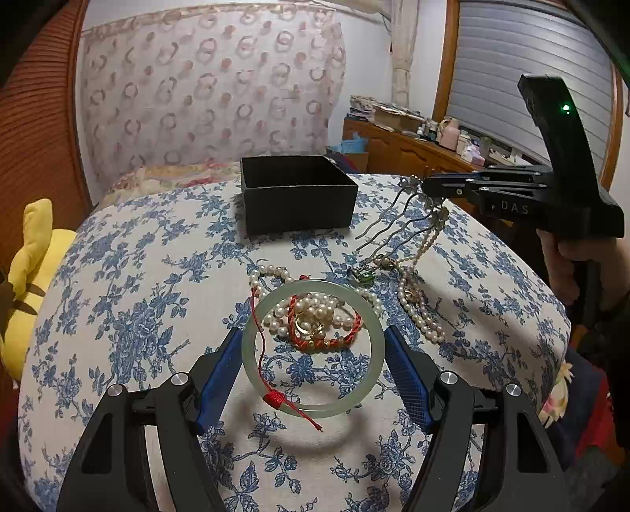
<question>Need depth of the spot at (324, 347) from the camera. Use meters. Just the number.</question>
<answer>0.168</answer>
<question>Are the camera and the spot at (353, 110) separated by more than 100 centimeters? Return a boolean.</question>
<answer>true</answer>
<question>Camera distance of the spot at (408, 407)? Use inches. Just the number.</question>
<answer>3.1</answer>
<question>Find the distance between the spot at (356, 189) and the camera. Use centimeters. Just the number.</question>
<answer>26.6</answer>
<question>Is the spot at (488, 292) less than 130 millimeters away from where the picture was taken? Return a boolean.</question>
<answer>false</answer>
